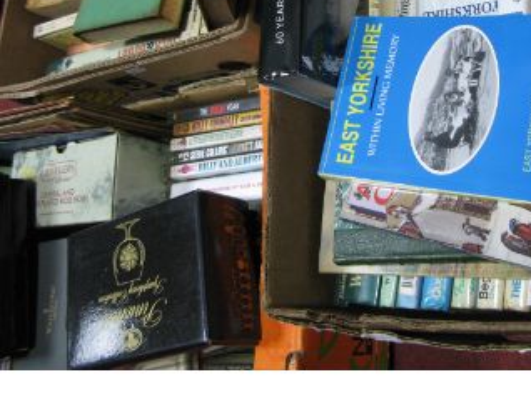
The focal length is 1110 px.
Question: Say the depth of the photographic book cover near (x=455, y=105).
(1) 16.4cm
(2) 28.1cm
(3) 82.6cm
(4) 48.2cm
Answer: (3)

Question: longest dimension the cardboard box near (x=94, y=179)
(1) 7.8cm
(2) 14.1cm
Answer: (2)

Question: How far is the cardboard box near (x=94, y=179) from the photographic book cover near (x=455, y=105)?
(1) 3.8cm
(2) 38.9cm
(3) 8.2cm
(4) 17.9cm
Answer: (2)

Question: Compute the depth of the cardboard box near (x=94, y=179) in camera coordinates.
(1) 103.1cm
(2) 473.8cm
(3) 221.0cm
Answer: (1)

